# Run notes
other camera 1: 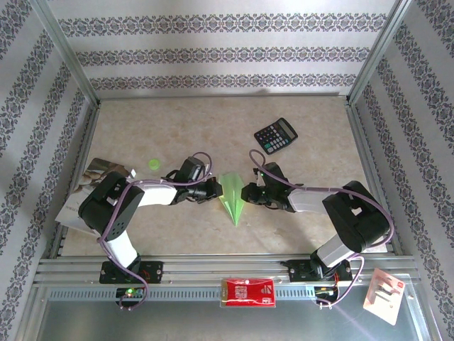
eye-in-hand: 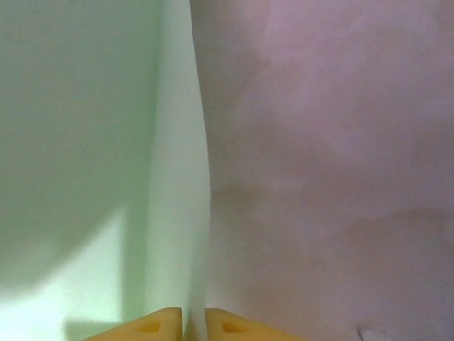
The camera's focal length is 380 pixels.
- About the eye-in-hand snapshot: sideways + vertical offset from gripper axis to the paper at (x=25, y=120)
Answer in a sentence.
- I'd say 42 millimeters to the left and 45 millimeters up.
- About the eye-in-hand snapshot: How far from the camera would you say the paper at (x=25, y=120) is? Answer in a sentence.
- I'd estimate 95 millimeters.
